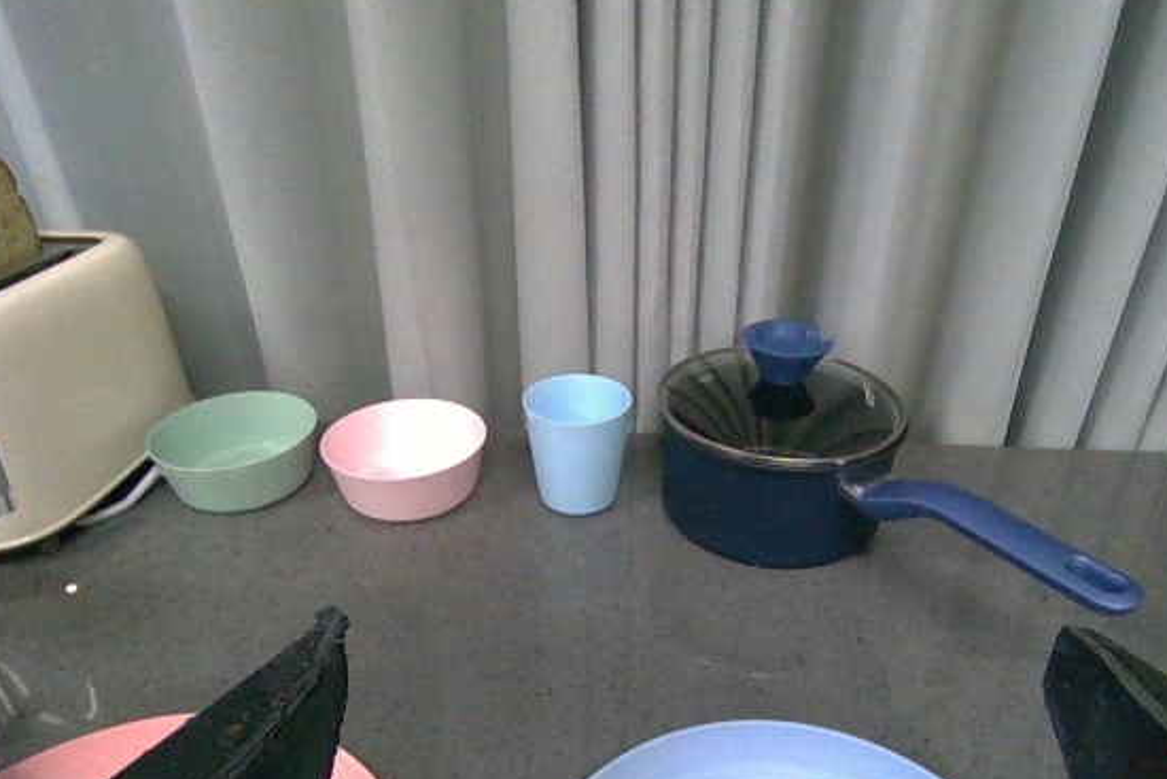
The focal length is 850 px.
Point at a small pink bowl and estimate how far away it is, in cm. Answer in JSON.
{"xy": [404, 459], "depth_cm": 65.0}
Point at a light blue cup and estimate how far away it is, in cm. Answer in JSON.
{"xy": [578, 440], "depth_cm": 56.0}
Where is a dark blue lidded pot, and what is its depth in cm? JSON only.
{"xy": [777, 463], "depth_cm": 50.5}
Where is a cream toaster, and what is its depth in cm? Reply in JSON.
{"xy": [39, 395], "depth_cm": 53.3}
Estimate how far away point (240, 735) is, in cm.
7.7
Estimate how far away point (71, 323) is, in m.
0.56
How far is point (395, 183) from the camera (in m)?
0.58
